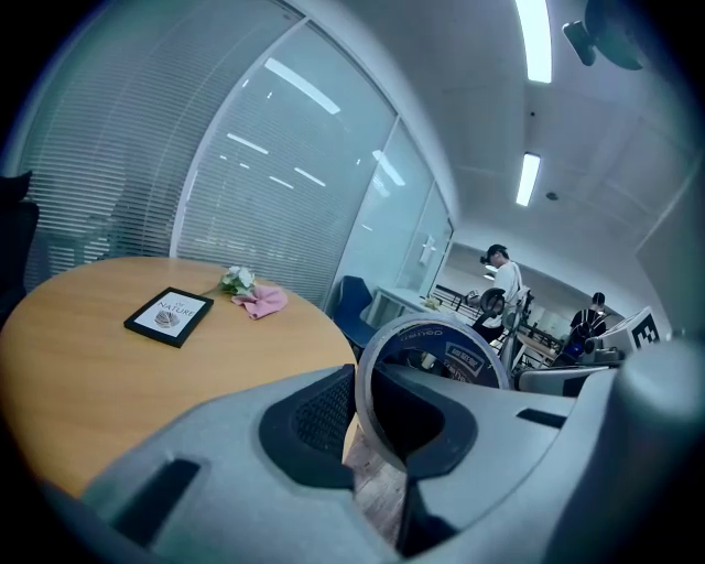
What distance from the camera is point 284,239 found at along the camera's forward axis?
3.124 ft

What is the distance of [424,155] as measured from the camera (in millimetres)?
1578

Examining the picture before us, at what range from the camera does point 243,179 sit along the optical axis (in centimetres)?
65.9

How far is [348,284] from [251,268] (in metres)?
0.772

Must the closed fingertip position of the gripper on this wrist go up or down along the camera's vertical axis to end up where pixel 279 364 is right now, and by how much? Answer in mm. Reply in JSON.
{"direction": "down", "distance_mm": 129}

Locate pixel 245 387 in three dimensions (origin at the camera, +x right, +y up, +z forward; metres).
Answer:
(-0.202, -0.189, 0.238)

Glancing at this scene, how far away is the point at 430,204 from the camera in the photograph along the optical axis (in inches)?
83.53

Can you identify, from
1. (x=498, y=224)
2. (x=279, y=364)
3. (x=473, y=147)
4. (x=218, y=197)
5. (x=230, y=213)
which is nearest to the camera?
(x=279, y=364)

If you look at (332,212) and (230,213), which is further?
(332,212)

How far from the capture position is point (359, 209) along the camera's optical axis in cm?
127.8

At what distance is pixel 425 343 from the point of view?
117mm

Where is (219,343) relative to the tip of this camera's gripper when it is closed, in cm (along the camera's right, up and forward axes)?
(-31.8, -8.3, 19.1)

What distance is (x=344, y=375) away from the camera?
0.092 meters

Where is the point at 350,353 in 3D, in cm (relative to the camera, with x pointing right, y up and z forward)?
(-2.0, -21.4, 48.3)

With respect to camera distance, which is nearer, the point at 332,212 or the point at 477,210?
the point at 332,212

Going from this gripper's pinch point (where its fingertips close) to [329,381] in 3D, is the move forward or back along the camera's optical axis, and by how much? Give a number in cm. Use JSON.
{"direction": "back", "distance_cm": 2.7}

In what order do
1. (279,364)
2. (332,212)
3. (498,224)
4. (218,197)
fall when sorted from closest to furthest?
1. (279,364)
2. (218,197)
3. (332,212)
4. (498,224)

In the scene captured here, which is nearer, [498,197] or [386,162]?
[386,162]

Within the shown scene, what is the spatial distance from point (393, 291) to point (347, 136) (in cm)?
156.4

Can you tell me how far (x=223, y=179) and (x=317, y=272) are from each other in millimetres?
843

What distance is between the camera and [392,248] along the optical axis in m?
1.839

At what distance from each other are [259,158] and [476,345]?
1.061 meters

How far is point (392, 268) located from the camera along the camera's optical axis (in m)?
1.994

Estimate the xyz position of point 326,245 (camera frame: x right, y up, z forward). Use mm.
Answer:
(-225, 277, 1194)

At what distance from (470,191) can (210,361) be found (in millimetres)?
4323

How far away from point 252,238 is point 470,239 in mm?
4023

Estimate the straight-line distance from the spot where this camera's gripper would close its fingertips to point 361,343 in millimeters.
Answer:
1176
